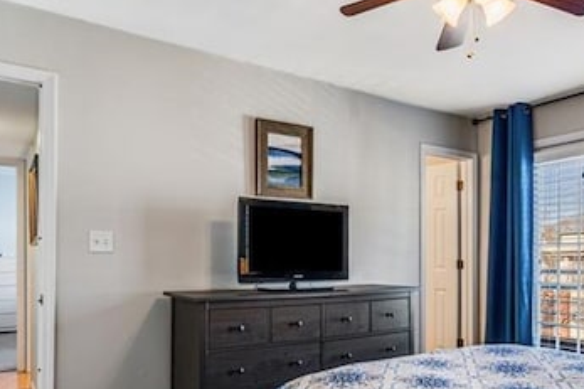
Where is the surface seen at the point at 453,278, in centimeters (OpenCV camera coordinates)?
(152, 79, 475)

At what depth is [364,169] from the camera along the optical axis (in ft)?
13.3

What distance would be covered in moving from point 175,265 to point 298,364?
37.4 inches

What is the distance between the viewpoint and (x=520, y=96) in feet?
13.5

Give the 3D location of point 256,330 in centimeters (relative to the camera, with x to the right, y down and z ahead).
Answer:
(-19, 75, 283)

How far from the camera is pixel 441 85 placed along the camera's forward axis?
154 inches

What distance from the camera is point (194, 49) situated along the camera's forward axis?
3.39m

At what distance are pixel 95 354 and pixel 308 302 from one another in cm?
121

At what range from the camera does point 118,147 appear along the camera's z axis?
3.11 metres

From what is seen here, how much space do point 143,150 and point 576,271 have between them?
316 centimetres

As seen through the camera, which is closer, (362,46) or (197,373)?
(197,373)

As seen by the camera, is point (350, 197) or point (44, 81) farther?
point (350, 197)

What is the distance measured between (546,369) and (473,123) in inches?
127

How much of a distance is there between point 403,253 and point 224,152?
1.70m

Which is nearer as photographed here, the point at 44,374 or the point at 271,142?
the point at 44,374

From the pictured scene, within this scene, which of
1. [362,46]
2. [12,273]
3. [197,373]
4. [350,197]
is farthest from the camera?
[12,273]

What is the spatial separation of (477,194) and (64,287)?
339cm

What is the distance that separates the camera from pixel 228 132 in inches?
137

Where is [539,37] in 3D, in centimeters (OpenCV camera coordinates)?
(144, -90, 305)

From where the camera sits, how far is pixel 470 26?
2992 mm

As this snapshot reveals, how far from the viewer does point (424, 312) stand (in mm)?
4571

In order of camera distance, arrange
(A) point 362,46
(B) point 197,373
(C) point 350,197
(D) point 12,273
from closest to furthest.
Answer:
(B) point 197,373, (A) point 362,46, (C) point 350,197, (D) point 12,273

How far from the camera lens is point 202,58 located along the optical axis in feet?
11.3
